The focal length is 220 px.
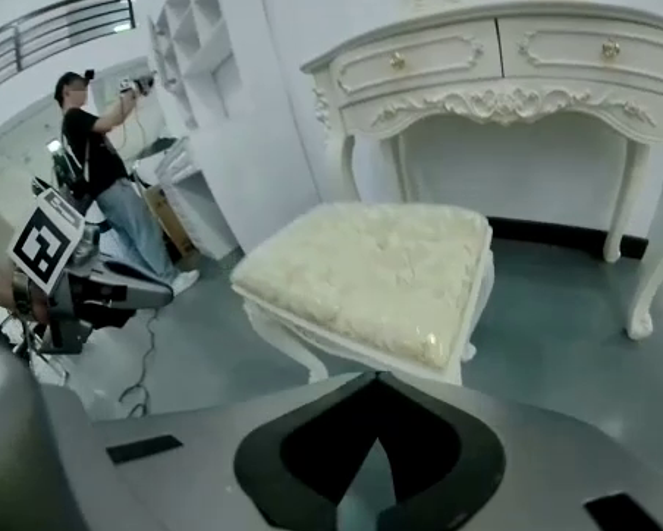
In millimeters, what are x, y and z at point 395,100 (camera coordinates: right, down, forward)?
(129, -384, 425)

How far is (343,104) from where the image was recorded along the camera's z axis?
19.24 inches

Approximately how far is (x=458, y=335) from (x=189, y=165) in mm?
1284

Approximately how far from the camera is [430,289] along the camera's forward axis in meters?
0.193

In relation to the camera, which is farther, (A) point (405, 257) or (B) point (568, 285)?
(B) point (568, 285)

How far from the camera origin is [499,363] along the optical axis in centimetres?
43.5

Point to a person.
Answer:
[96,150]

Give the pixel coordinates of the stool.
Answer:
(367, 273)

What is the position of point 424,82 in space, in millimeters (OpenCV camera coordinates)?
(182, -404, 370)

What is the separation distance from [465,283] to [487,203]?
768 millimetres

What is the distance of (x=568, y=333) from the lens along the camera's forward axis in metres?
0.374

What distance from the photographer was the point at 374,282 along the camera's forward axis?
22.7 cm

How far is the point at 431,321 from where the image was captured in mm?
170

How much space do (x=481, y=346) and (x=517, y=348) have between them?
98 millimetres

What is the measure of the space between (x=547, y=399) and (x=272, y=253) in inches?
26.13

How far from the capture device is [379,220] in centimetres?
30.8

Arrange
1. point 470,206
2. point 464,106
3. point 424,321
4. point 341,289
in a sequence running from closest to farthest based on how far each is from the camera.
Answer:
point 424,321 < point 341,289 < point 464,106 < point 470,206

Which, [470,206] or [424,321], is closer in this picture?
[424,321]

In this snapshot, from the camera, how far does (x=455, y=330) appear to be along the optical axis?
16.2 cm
